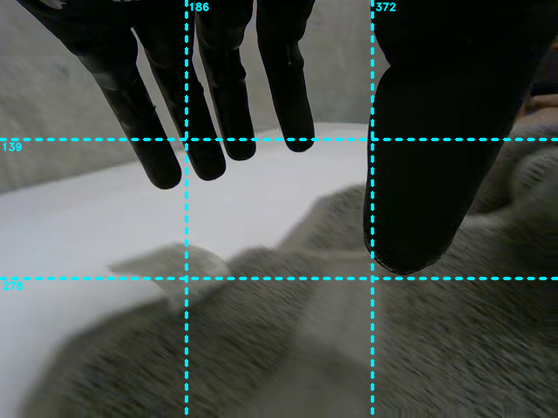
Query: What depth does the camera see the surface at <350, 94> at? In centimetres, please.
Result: ~104.9 cm
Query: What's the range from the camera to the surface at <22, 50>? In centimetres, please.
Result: ~45.3 cm
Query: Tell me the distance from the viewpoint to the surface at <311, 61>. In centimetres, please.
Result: ~89.0 cm
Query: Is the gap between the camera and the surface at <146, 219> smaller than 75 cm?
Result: yep
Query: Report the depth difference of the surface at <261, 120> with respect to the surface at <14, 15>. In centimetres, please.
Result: ~36.2 cm
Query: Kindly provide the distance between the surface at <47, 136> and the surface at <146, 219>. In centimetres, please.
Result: ~27.9 cm
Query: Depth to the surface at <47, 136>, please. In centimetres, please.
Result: ~49.3 cm
